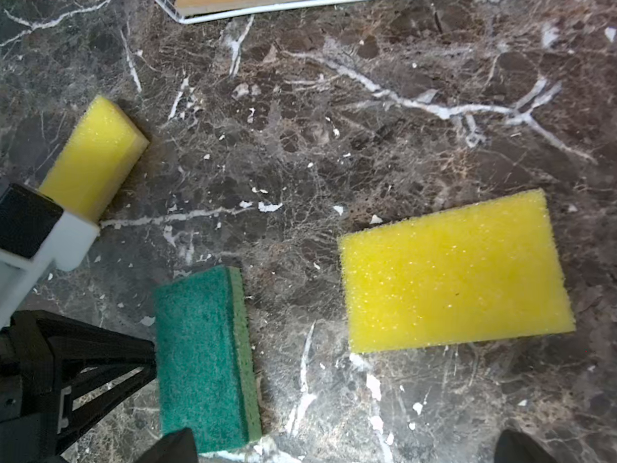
The gripper's remaining advance to be level with the soft yellow foam sponge at column 448, row 277 is 97 millimeters.
Relative to the gripper, the green sponge at column 206, row 382 is on the left.
For alignment with the soft yellow foam sponge at column 448, row 277, the direction of travel is right.
The approach-axis offset between the TCP and the green sponge at column 206, row 382 is 112 millimeters.
